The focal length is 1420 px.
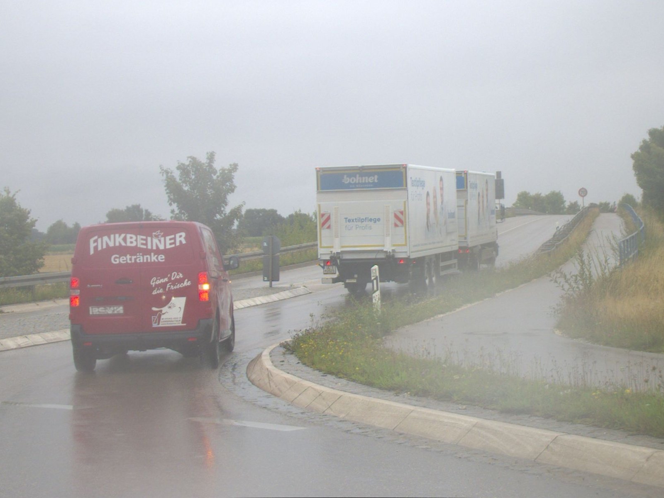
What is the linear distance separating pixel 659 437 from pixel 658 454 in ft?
1.67

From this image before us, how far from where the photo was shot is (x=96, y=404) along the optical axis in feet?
57.0

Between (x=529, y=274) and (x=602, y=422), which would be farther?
(x=529, y=274)

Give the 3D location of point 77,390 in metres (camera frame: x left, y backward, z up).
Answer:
(3.09, -17.28, -1.71)

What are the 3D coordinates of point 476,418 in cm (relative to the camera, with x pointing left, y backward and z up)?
(-114, -1124, -133)

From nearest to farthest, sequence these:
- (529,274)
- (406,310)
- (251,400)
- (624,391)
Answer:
(624,391), (251,400), (406,310), (529,274)

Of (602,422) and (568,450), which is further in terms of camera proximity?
(602,422)

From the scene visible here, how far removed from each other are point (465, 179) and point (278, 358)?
27097 mm

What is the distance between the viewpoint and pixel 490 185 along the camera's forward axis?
4907cm

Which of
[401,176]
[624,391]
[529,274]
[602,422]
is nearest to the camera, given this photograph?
[602,422]

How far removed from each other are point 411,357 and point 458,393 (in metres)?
4.01

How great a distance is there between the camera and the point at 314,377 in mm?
14430

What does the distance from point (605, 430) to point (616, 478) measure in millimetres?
1019

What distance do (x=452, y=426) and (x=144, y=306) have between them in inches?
286

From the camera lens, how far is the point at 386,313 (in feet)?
69.0

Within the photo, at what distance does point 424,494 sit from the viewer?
27.5ft

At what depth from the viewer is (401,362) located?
15149 mm

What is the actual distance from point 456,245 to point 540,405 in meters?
31.8

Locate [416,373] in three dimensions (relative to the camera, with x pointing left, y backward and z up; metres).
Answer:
(-0.81, -13.68, -1.19)

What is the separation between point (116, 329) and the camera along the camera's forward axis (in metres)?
17.4

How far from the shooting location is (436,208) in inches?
1484

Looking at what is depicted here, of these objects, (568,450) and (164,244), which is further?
(164,244)

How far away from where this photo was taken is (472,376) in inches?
535
